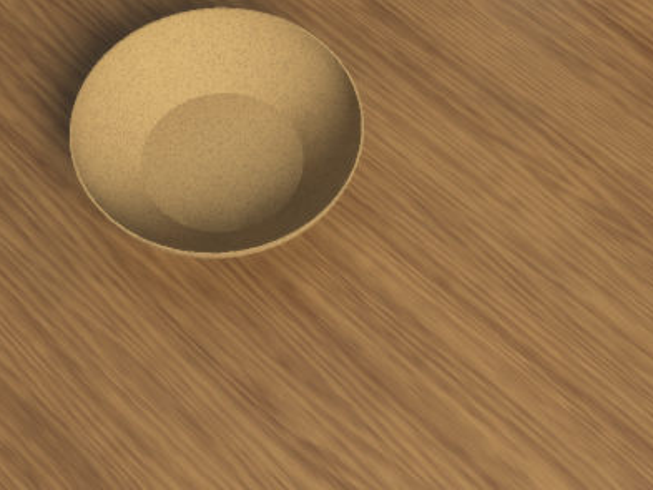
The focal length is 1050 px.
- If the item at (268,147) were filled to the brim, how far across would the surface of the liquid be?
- 13.5cm
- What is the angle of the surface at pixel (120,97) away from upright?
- 43°
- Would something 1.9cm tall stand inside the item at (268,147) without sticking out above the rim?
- yes
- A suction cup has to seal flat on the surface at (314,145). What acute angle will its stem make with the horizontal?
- 52°
